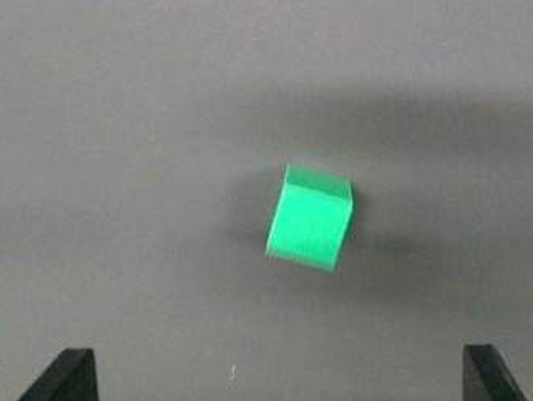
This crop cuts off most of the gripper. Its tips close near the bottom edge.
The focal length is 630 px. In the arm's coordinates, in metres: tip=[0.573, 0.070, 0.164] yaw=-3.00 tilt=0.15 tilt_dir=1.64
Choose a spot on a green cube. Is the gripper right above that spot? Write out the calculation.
Green cube: at (312, 217)
Where the gripper would land: (302, 216)
Gap right in the picture ≈ 0.005 m
Gap up in the picture ≈ -0.001 m
Picture right, in the arm's axes = (cos(yaw), sin(yaw)) = (cos(-3.00), sin(-3.00)) = (-0.990, -0.141)
Picture up, in the arm's axes = (-sin(yaw), cos(yaw)) = (0.141, -0.990)
Move = gap right · picture right + gap up · picture up = 0.005 · (-0.990, -0.141) + (-0.001) · (0.141, -0.990) = (-0.005, 0.000) m
New position = tip + move = (0.573, 0.070) + (-0.005, 0.000) = (0.568, 0.070) m
Length of the move = √((-0.005)² + 0.000²) = 0.005 m
Lined up (within 0.02 m)? 0.005 < 0.02, so yes
